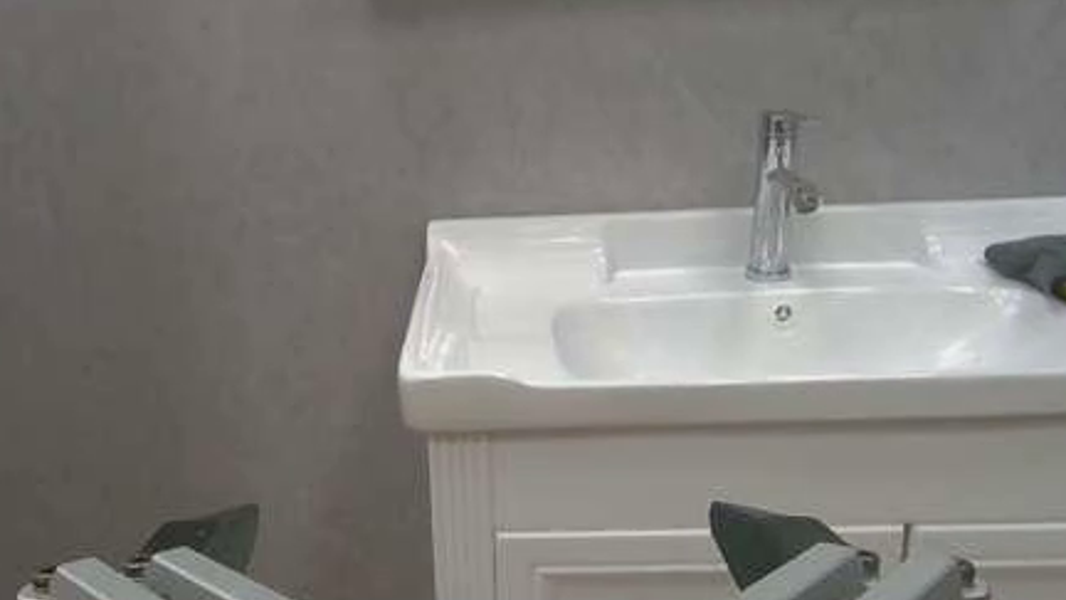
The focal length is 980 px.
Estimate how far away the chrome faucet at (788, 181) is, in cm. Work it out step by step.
Physical span: about 18.6 cm
Edges: (779, 280), (795, 115)
Apparent span = sqrt((795 - 779)^2 + (280 - 115)^2) = 166 px
Depth = focal length * physical span / apparent span = 980 * 18.6 / 166 = 109.8 cm
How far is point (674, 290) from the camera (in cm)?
110.4
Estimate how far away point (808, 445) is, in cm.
74.9
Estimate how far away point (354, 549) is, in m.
1.326
